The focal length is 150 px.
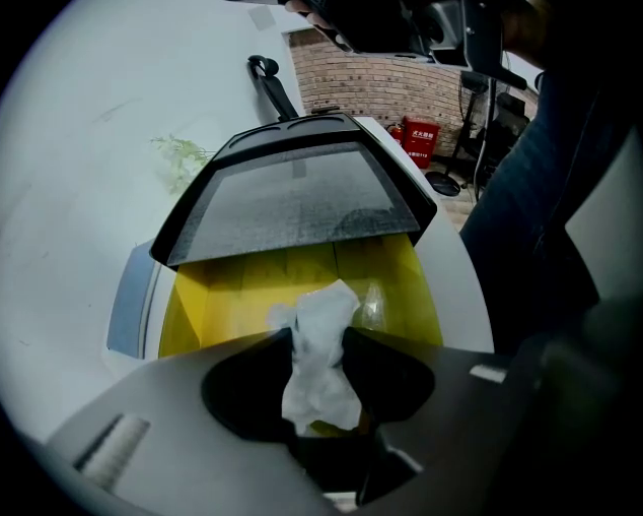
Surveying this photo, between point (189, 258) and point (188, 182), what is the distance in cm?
31.7

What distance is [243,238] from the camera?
4.09 inches

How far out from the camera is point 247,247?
0.325 ft

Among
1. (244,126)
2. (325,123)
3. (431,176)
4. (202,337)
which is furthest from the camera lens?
(431,176)

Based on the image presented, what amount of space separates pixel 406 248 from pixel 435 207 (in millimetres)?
36

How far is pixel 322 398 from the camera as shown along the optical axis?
91 mm

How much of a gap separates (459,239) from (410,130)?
75.58 inches

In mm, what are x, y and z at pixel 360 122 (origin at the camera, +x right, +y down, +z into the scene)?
(124, -425, 378)

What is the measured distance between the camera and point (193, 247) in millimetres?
106

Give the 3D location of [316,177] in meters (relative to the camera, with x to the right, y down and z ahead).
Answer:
(-0.004, -0.074, 0.129)

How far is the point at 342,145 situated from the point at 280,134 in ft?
0.287

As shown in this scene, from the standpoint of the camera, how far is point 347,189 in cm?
11.7

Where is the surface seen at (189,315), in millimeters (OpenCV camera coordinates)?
(-121, 53, 109)

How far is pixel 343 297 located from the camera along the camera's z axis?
0.108 m

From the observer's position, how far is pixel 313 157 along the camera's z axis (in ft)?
0.483

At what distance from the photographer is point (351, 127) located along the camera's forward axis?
152mm

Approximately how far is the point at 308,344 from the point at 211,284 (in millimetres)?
121

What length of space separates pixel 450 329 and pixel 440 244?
0.294ft

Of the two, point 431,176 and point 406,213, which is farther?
point 431,176

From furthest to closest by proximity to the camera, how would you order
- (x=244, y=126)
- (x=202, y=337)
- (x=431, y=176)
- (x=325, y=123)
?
(x=431, y=176)
(x=244, y=126)
(x=325, y=123)
(x=202, y=337)

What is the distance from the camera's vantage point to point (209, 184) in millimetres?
152

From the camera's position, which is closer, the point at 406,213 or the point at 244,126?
the point at 406,213

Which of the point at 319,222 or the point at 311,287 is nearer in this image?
the point at 319,222
